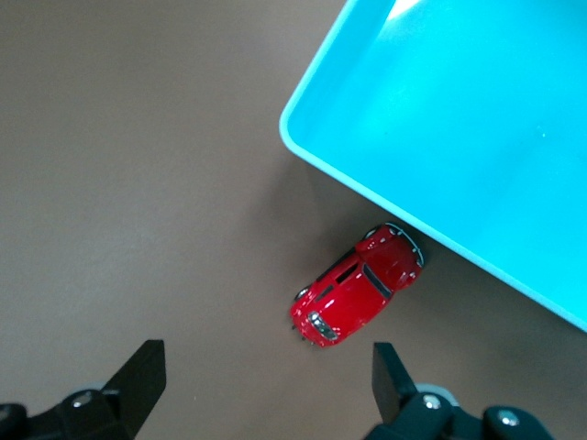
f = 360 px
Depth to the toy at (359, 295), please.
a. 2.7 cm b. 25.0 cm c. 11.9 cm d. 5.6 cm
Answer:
b
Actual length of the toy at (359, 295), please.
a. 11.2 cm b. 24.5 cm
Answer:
a
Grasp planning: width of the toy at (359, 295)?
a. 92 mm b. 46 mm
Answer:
b
